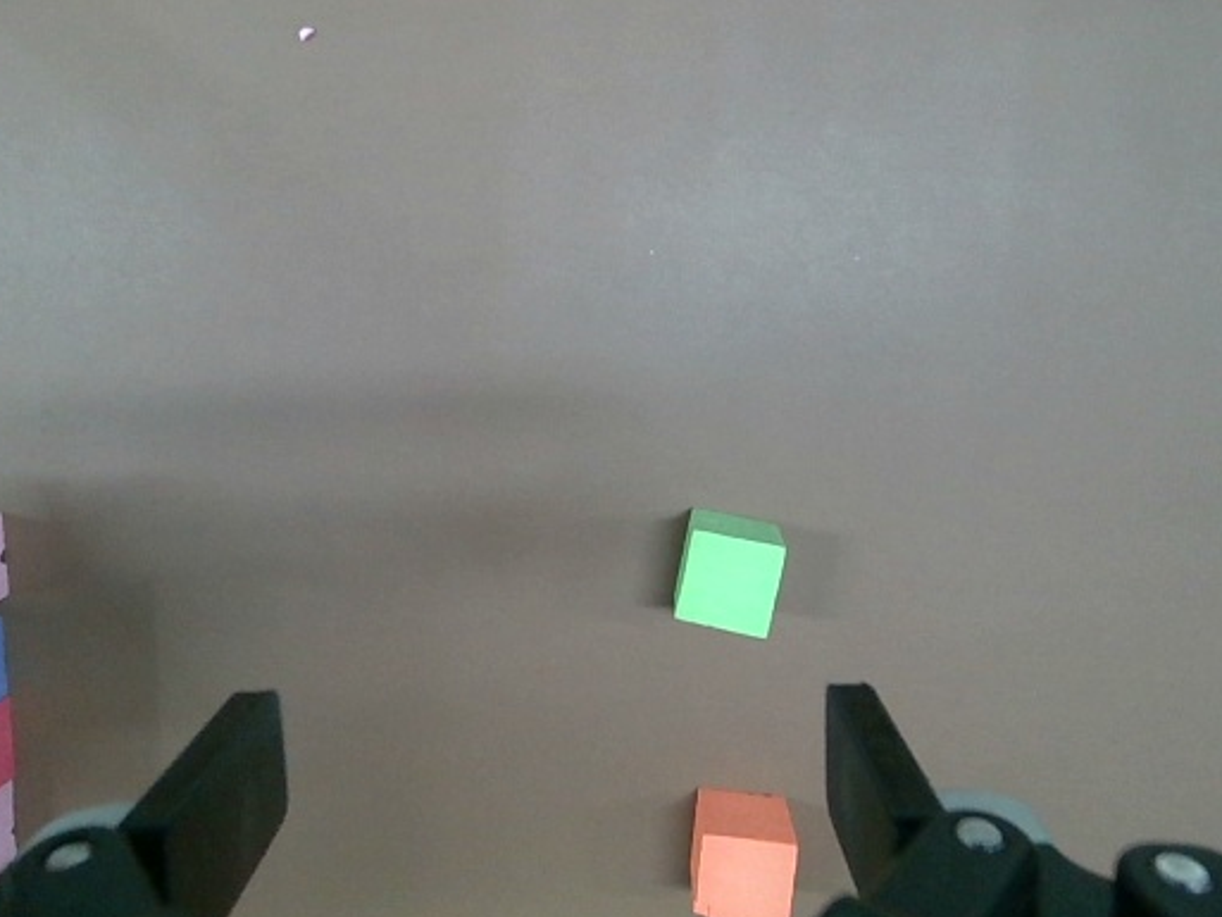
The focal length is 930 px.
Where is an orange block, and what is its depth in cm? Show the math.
Location: (742, 834)
Endpoints: (691, 854), (793, 864)
Size in the image = √((793 - 691)² + (864 - 854)²) = 102 px
Real size ≈ 6.6 cm
Distance from the camera = focal length · real size / size in the image = 930 · 6.6 / 102 = 60.2 cm
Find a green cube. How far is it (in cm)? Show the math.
Location: (732, 563)
Endpoints: (719, 627), (742, 517)
Size in the image = √((742 - 719)² + (627 - 517)²) = 112 px
Real size ≈ 7.1 cm
Distance from the camera = focal length · real size / size in the image = 930 · 7.1 / 112 = 59.0 cm
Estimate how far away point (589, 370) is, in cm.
62.4
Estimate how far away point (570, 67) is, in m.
0.61
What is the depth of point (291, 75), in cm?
61.1
